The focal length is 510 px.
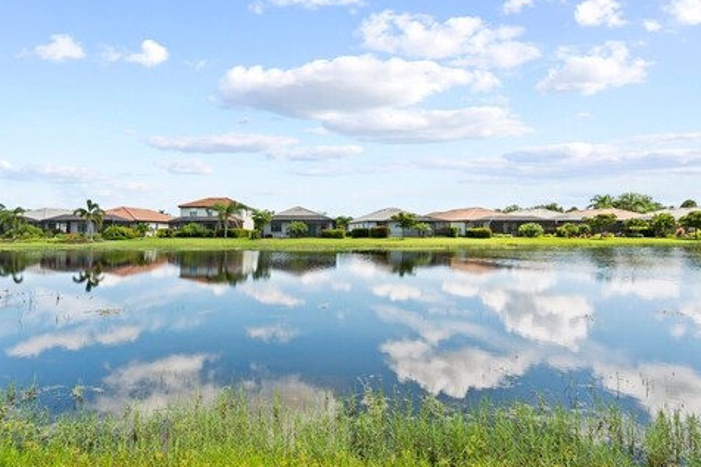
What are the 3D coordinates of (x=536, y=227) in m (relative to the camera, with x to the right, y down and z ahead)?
(26.06, -0.82, 74.08)

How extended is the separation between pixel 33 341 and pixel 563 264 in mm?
34085

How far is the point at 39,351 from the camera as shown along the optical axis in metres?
13.7

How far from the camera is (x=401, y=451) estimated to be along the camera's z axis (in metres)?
7.41

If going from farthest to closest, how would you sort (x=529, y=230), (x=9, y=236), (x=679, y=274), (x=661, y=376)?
1. (x=529, y=230)
2. (x=9, y=236)
3. (x=679, y=274)
4. (x=661, y=376)

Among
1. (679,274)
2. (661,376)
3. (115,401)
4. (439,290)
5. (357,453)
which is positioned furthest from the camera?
(679,274)

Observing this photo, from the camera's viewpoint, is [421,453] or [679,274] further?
[679,274]

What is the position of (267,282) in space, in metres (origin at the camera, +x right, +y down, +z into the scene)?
(-4.76, 2.77, 28.69)

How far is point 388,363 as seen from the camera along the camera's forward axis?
1319 cm

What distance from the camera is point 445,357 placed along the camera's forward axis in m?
13.8

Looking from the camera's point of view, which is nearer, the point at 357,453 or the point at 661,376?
the point at 357,453

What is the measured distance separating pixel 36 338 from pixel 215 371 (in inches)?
279

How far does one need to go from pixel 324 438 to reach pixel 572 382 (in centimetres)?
696

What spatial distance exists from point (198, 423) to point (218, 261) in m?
33.6

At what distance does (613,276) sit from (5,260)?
43763 mm

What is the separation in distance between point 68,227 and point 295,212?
34326mm

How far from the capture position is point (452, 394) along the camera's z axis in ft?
35.7

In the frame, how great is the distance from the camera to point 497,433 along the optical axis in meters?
7.74

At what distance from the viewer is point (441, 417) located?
8.14m

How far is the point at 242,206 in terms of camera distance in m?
71.7

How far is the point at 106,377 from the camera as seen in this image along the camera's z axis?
1145cm

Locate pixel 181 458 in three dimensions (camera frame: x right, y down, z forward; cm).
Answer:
(-222, 296, 659)

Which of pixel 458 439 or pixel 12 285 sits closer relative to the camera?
pixel 458 439
